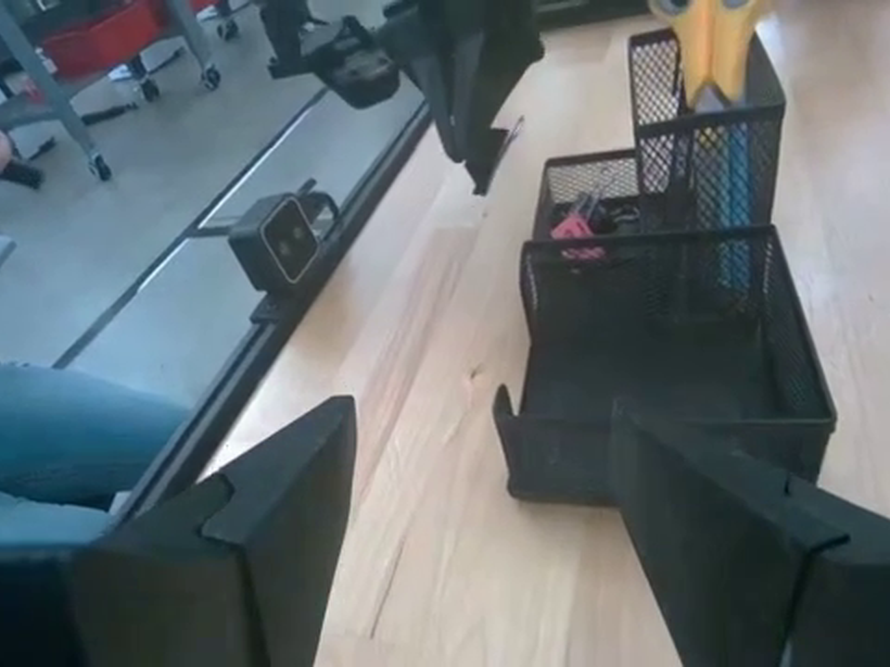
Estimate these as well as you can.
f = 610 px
Prompt: Would the NumPy slice img[:, img.shape[1] // 2:] include the yellow-handled scissors at (703, 39)?
Response: Yes.

Prompt: Which way should the camera turn, left or right, for the organizer at (662, 312) to still be visible after whatever is at the centre of the current view has left the frame?
Response: Right.

Prompt: If the robot kept only the right half of the image, would the yellow-handled scissors at (703, 39) still be visible?
Response: Yes.

